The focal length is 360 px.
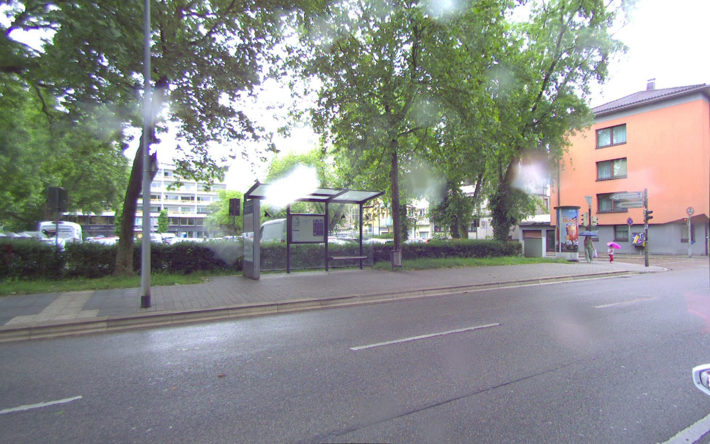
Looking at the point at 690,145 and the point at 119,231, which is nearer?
the point at 119,231

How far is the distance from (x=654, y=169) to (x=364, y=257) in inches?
1055

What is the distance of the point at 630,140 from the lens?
30.2 m

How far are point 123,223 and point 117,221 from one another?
17 centimetres

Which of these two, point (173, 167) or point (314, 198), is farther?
point (173, 167)

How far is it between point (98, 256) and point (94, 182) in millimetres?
47169

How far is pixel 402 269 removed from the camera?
43.3 feet

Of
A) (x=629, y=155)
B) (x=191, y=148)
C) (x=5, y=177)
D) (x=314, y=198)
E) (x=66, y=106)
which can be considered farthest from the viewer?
(x=629, y=155)

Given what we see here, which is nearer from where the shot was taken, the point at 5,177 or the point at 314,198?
the point at 314,198

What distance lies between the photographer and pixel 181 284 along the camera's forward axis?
30.4 feet

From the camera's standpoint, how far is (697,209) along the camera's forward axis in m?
26.8

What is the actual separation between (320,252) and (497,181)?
11.6 m

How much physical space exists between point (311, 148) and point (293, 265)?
3048 centimetres

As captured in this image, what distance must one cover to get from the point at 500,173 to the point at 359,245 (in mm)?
11214

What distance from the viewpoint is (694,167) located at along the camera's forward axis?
2688 cm

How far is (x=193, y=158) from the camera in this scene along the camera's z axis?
15.3 meters

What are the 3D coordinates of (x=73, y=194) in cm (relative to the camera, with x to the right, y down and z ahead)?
(-3565, -371, 4568)

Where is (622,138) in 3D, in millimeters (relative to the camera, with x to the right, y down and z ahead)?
(22342, -6953, 30688)

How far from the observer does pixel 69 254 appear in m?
11.5

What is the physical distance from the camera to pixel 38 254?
10.9m

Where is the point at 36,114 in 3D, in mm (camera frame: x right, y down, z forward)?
(-18509, -6116, 21006)

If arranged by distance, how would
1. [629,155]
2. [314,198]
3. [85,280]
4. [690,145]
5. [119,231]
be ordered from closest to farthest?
[85,280] → [119,231] → [314,198] → [690,145] → [629,155]

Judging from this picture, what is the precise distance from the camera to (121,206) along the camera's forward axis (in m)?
10.9
